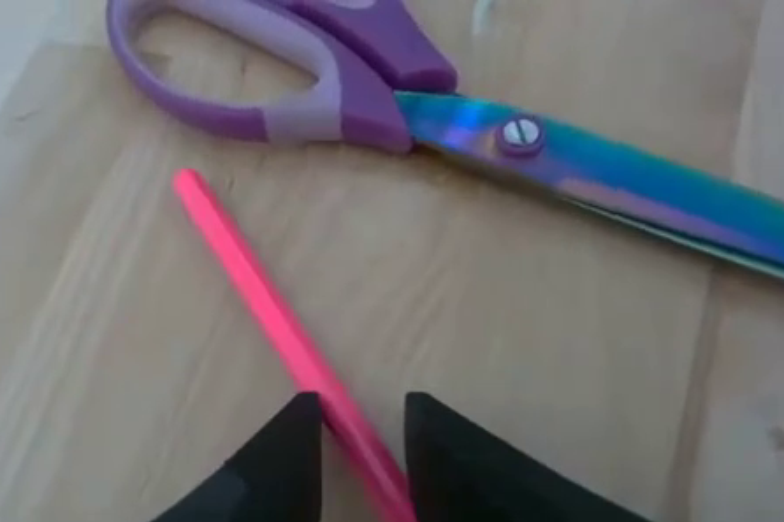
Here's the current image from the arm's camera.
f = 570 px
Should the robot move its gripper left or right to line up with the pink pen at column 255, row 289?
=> Left
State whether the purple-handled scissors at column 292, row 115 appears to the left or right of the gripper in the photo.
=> Left
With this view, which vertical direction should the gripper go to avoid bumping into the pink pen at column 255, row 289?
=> Down
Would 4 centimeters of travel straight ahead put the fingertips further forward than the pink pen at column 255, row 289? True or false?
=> True
